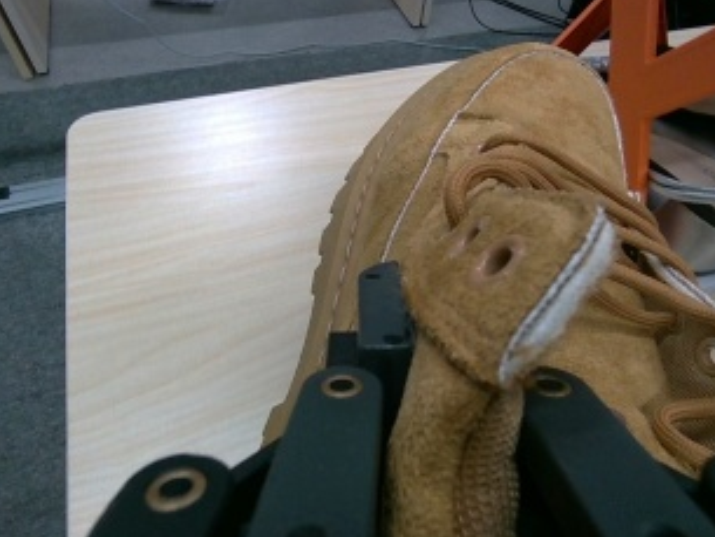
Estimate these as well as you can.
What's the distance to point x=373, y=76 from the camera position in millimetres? 460
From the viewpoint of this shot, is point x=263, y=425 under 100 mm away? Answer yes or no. no
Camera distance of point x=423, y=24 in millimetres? 1731
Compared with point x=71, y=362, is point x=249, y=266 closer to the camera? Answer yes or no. no
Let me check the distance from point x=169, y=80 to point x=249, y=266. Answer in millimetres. 1352
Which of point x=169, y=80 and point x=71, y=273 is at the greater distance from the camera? point x=169, y=80
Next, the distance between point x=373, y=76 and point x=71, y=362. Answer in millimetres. 334
